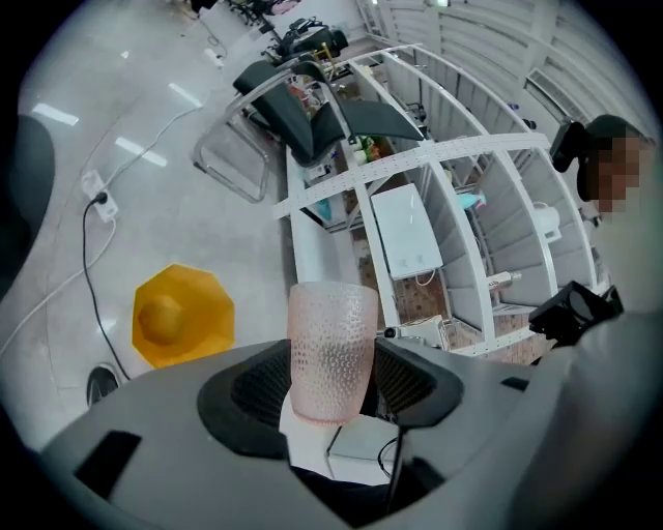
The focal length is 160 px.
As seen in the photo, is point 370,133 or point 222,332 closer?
point 222,332

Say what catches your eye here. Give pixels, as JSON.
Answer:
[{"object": "cup", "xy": [332, 347]}, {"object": "bin", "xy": [183, 316]}]

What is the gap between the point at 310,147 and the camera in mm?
644

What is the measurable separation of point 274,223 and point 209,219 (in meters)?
0.458

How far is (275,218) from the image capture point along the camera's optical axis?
1022mm

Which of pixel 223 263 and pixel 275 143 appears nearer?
pixel 223 263

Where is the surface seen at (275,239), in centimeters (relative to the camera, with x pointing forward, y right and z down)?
(98.1, -37.4, -14.9)

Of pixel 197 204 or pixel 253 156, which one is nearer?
pixel 197 204

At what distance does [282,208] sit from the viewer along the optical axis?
997mm

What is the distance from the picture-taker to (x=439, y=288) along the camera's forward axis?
1.126m

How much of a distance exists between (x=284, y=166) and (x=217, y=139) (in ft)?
2.261

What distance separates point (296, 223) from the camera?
0.946m

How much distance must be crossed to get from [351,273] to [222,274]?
1.022 metres

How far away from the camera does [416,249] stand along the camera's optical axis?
0.687 m

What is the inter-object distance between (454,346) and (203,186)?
1950mm

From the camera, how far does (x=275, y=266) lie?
3.031ft

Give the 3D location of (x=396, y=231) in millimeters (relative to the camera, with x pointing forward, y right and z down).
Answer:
(745, 319, -156)

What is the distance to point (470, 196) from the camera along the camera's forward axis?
2.020 ft
